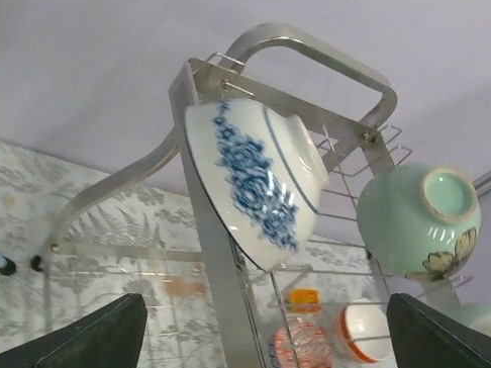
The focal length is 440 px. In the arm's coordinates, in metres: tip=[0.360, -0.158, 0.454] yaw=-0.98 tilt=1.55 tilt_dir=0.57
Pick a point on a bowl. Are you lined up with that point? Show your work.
Bowl: at (256, 157)
Where the gripper would land, going straight down: below the image
Gap right in the image: about 0.009 m
Gap up in the image: about 0.102 m
Image right, in the arm's axes = (cos(yaw), sin(yaw)) = (cos(-0.98), sin(-0.98)) = (0.557, -0.830)
Image up, in the arm's axes = (-sin(yaw), cos(yaw)) = (0.830, 0.557)
Move = gap right * image right + gap up * image up = 0.009 * (0.557, -0.830) + 0.102 * (0.830, 0.557) = (0.090, 0.049) m
New position = tip + move = (0.360, -0.158) + (0.090, 0.049) = (0.450, -0.109) m
Distance to move = sqrt(0.090^2 + 0.049^2) = 0.102 m
Lined up (within 0.02 m)? 0.102 >= 0.02, so no
